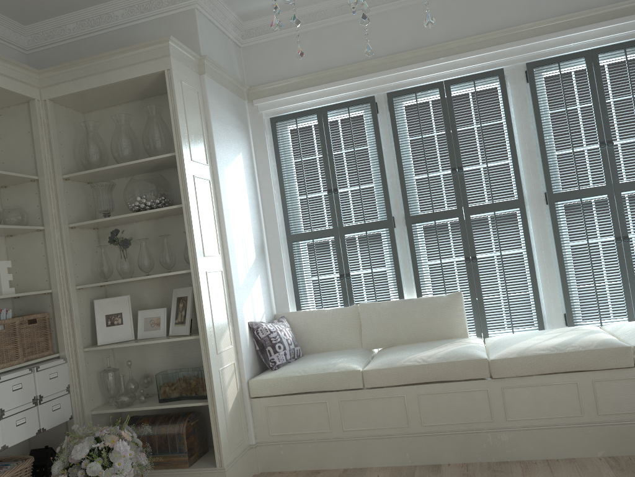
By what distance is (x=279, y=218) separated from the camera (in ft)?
14.7

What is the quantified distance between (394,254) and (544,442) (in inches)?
64.1

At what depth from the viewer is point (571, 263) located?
3887 mm

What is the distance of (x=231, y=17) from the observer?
14.1ft

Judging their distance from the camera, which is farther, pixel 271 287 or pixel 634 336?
pixel 271 287

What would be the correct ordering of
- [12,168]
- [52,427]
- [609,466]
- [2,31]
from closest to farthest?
[609,466]
[52,427]
[12,168]
[2,31]

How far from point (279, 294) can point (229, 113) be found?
1473 mm

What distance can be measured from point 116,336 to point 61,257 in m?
0.63

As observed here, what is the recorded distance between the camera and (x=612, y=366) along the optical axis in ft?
10.2

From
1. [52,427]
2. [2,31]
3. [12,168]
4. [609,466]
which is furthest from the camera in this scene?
[2,31]

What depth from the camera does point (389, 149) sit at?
4.27 m

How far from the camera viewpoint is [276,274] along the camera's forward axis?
4.46m

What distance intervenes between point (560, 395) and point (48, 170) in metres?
3.47

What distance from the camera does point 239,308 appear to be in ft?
12.3

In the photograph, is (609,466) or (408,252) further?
(408,252)

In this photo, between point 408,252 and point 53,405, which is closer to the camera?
point 53,405

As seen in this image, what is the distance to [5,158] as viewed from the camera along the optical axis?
144 inches

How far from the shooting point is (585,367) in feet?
10.3

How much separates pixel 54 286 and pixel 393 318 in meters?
2.32

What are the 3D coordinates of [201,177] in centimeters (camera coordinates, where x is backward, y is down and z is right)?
(-354, -39, -75)

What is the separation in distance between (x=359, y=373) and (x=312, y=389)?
33cm

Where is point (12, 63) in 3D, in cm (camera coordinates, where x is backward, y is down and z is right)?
(-337, -107, -187)

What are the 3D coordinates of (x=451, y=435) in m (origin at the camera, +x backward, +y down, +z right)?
(-3.35, 1.20, 0.82)
